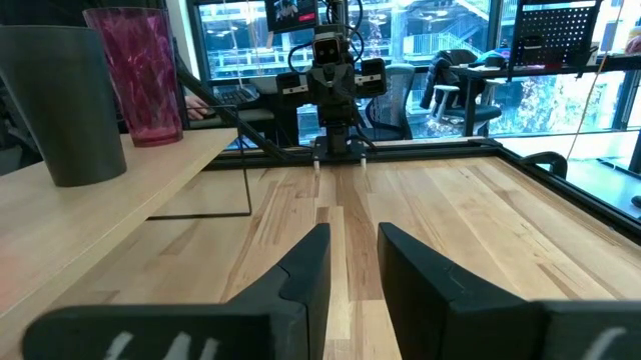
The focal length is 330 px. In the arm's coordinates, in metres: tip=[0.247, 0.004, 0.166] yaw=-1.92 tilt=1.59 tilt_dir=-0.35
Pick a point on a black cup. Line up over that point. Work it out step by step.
Black cup: pixel (60, 105)
Where the gripper would land: below the picture
Error right in the picture ≈ -0.223 m
Error up in the picture ≈ 0.167 m
Picture right, in the arm's axes = (cos(yaw), sin(yaw)) = (cos(-1.92), sin(-1.92)) = (-0.342, -0.940)
Picture up, in the arm's axes = (-sin(yaw), cos(yaw)) = (0.940, -0.342)
Move = error right × picture right + error up × picture up = -0.223 × (-0.342, -0.940) + 0.167 × (0.940, -0.342) = (0.233, 0.153) m
New position = tip + move = (0.247, 0.004) + (0.233, 0.153) = (0.480, 0.157) m
Distance to move = √(0.233² + 0.153²) = 0.279 m
Lined up already (within 0.02 m)? 0.279 ≥ 0.02, so no
